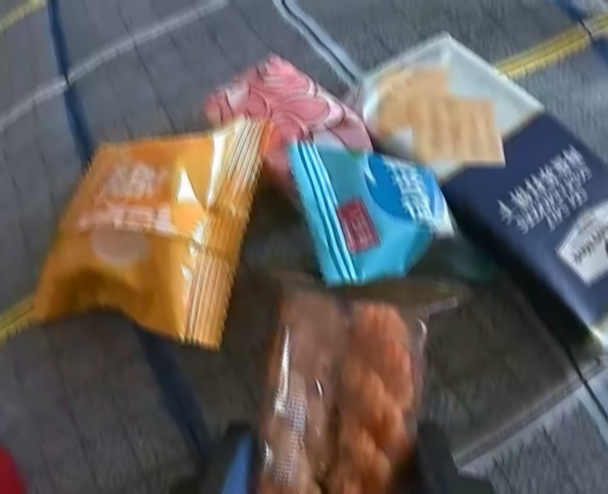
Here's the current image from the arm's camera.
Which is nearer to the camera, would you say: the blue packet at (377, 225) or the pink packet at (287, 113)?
The blue packet
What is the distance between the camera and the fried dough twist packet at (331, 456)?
0.104 m
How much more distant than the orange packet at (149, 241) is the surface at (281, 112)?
0.021 m
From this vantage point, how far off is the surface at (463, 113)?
0.146 m
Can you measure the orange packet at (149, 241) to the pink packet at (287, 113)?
0.055 m
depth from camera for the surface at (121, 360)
0.140 m
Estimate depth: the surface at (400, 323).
0.113 m
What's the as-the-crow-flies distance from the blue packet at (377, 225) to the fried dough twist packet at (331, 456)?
0.055 m
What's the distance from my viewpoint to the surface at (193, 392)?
0.132 m
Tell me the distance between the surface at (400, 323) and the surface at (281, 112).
0.072 m
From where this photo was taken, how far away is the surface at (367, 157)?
0.127 m
